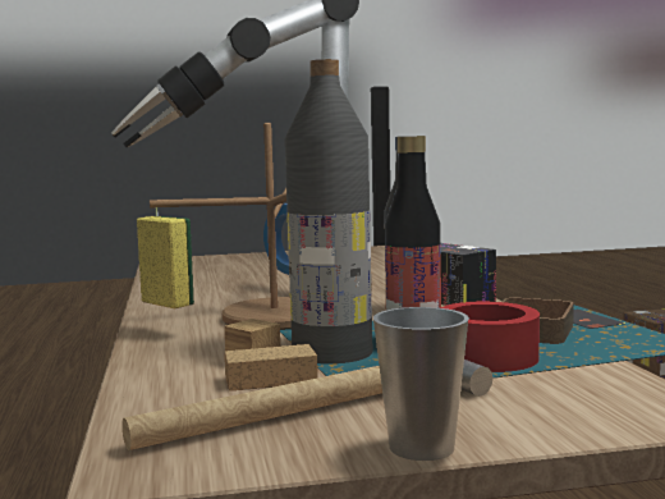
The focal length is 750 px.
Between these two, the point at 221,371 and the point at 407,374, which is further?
the point at 221,371

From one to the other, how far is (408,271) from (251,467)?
32.0 centimetres

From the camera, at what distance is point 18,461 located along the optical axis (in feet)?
7.146

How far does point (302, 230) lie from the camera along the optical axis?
2.512 ft

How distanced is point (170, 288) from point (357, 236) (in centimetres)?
24.6

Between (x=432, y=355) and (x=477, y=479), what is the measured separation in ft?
0.319

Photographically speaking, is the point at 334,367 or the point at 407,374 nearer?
the point at 407,374

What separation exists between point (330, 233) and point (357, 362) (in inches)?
5.44

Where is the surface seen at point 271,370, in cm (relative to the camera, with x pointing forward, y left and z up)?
(70.7, 5.7, -11.4)

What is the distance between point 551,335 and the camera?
0.831 metres

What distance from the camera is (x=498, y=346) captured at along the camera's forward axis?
733mm

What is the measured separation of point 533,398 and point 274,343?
0.267m

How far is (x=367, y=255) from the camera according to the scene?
0.786 metres

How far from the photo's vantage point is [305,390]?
2.070 feet

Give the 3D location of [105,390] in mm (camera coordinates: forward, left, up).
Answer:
(711, 217, -135)

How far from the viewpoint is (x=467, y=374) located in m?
0.668

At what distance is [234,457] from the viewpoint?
55.4 centimetres

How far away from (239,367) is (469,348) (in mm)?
226

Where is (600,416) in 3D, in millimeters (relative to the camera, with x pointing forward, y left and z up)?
(620, -219, -137)

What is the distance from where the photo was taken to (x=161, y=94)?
3.691 feet
